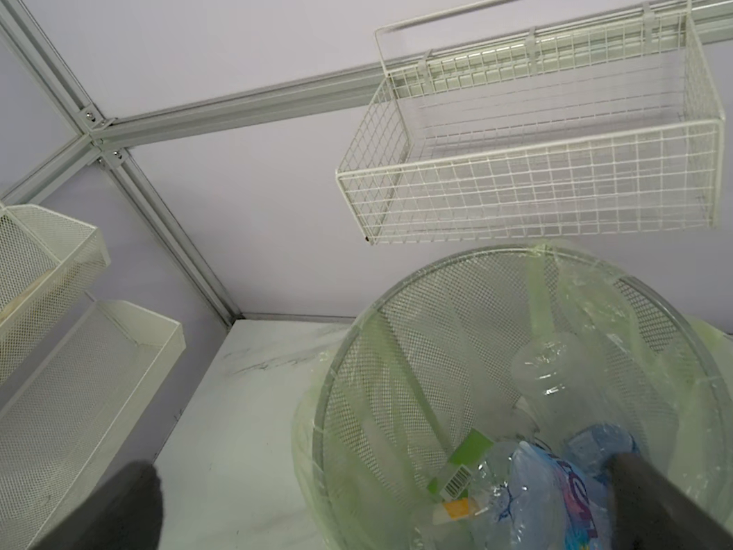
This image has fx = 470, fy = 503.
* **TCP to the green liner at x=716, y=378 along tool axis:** 5.5 inches
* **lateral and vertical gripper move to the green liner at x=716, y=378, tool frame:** right: 7.8 inches, down: 4.6 inches
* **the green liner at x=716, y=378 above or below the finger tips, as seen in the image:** above
